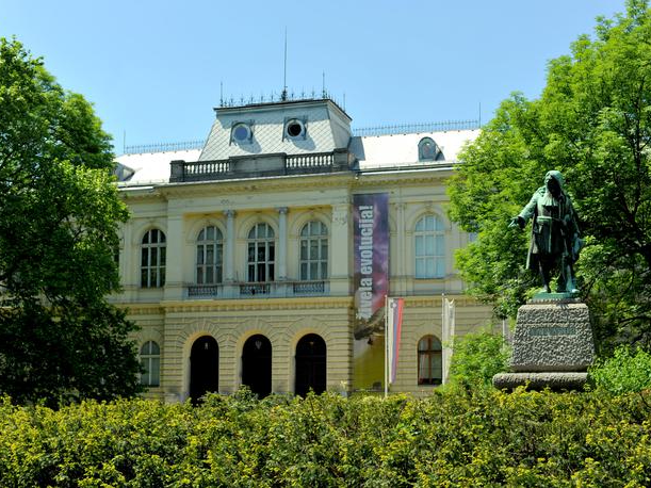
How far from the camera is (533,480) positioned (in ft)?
25.5

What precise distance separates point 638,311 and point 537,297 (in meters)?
12.1

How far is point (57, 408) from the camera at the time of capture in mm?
26635

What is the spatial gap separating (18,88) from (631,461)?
22372mm

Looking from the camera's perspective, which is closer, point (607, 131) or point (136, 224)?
point (607, 131)

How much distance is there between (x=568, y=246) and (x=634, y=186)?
362 inches

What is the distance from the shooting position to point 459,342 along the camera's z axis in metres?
28.5

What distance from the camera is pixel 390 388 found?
38531 millimetres

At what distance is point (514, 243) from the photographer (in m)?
24.4

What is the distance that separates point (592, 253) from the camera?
2206cm

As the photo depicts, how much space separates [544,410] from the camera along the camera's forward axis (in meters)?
9.80

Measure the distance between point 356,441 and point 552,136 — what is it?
15.2m

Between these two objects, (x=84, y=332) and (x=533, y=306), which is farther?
(x=84, y=332)

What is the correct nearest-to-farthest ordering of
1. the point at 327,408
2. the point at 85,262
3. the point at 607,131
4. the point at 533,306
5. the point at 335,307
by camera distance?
the point at 327,408
the point at 533,306
the point at 607,131
the point at 85,262
the point at 335,307

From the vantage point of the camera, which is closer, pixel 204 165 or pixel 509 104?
pixel 509 104

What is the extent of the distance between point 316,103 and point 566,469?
35993mm

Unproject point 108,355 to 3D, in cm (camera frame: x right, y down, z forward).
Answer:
(-617, 316, 2760)

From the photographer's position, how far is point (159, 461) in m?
9.69

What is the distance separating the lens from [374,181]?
40.3 m

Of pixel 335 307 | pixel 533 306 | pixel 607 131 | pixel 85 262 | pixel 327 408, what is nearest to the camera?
pixel 327 408

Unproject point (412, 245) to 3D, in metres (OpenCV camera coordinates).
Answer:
(3.61, 0.07, 39.95)

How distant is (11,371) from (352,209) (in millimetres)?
17844

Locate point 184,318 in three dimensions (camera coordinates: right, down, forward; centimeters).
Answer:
(-611, 322, 4218)
